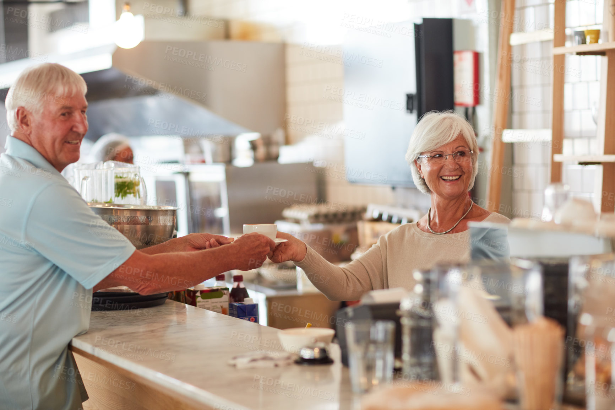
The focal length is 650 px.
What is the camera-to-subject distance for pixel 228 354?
1764 millimetres

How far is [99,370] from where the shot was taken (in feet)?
7.16

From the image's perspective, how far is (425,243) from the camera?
8.68 feet

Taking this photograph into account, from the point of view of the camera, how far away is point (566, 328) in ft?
4.33

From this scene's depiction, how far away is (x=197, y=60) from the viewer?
5957 millimetres

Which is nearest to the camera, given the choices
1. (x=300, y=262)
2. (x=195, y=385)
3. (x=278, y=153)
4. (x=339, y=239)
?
(x=195, y=385)

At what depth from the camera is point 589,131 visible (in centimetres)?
368

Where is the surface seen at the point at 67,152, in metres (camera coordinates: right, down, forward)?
(-0.80, -0.18, 2.18)

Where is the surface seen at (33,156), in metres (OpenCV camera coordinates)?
(-0.87, -0.16, 2.09)

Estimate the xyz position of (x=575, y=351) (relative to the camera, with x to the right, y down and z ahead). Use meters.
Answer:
(0.53, 0.29, 1.29)

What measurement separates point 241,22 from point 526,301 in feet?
19.2

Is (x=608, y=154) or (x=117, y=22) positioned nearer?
(x=608, y=154)

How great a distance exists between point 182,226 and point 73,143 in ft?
12.0

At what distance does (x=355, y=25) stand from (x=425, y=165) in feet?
9.37

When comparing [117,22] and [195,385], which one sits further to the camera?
[117,22]

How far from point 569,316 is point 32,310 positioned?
153cm

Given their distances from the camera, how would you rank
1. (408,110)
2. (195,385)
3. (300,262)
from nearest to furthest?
(195,385), (300,262), (408,110)

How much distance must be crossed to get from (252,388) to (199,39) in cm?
551

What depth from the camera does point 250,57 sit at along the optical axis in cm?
607

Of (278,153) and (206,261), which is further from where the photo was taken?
(278,153)

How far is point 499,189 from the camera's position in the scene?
12.3 feet

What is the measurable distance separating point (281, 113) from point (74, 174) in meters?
3.12

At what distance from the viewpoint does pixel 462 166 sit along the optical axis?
2.62m
